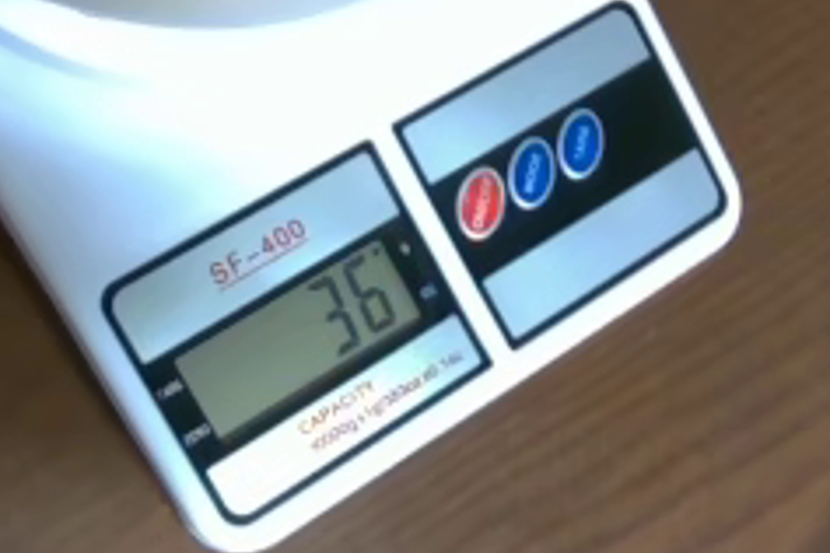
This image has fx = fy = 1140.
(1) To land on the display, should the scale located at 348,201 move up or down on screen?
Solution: down
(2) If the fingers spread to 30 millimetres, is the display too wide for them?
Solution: no
